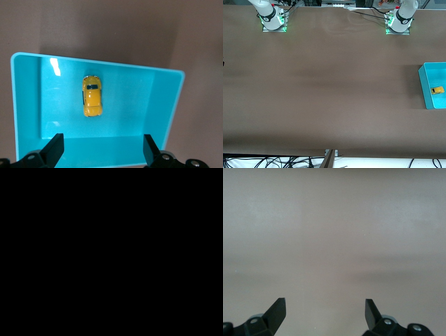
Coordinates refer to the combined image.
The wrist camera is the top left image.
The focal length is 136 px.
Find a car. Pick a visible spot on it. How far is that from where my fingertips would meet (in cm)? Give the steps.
Where the fingertips would meet: at (104, 136), depth ~ 16.4 cm
Car: at (92, 96), depth ~ 31.5 cm
Forward = object depth - fingertip depth = 31.5 - 16.4 = 15.1 cm
Right of the fingertips ~ -3.6 cm
Down from the fingertips ~ -3.7 cm
Distance = sqrt(forward**2 + right**2 + down**2) = sqrt(15.1**2 + (-3.6)**2 + (-3.7)**2) = 16.0 cm
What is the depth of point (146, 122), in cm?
40.8
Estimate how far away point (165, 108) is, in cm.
33.3
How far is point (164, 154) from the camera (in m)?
0.107
